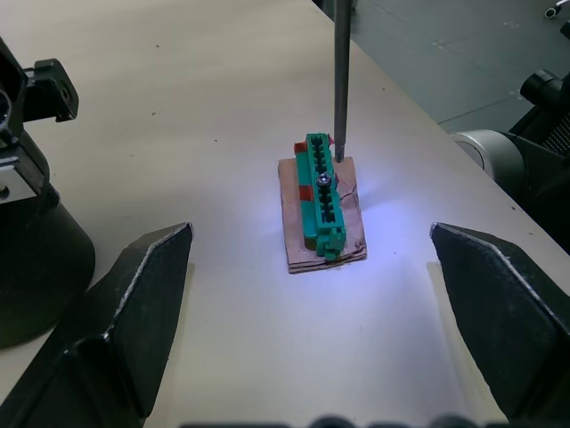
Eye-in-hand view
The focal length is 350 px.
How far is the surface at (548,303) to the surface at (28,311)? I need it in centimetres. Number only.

12.4

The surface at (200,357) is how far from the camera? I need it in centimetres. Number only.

9.8

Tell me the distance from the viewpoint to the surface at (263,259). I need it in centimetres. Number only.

11.8

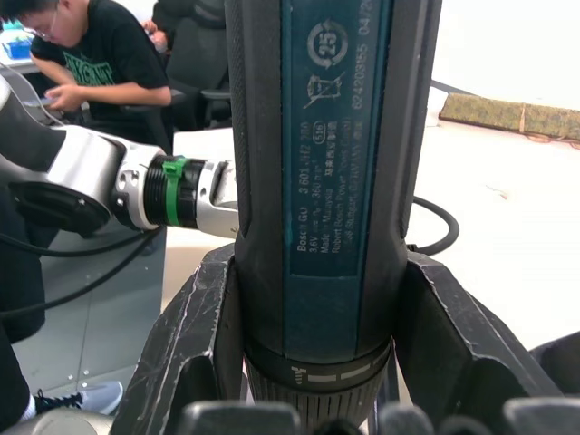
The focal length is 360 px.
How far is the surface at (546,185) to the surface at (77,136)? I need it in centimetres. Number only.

51.3

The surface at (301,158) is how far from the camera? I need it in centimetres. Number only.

5.9

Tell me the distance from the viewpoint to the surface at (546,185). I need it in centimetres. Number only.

44.4

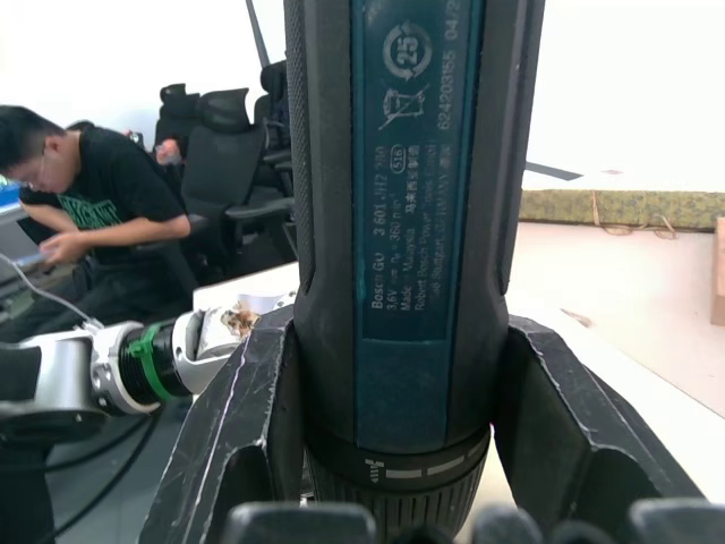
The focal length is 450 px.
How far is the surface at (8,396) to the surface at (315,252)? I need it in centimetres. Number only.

32.0

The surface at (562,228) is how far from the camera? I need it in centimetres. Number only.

66.0

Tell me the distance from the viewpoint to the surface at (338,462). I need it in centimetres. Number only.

7.8

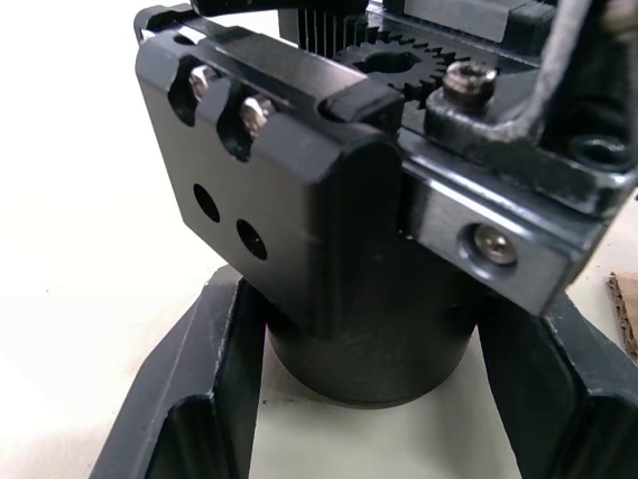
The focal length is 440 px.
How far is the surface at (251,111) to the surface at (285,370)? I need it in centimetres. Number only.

6.4

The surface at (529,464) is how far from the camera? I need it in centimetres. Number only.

6.9

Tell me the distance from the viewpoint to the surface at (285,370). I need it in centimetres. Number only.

9.9

